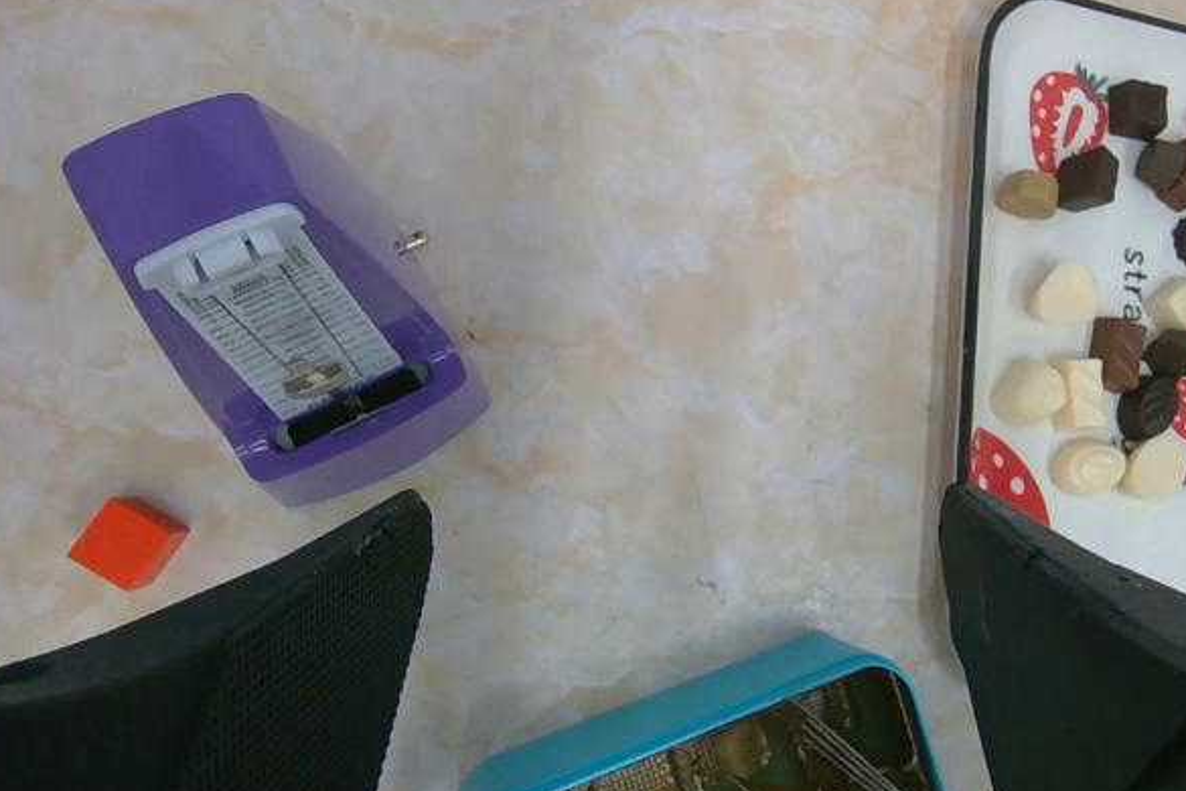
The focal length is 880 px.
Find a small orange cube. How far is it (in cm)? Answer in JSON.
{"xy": [128, 544], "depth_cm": 31.3}
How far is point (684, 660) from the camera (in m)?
0.380
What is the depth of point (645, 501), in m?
0.384
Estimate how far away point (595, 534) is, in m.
0.377
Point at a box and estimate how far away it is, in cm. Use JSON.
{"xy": [663, 731], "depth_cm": 32.7}
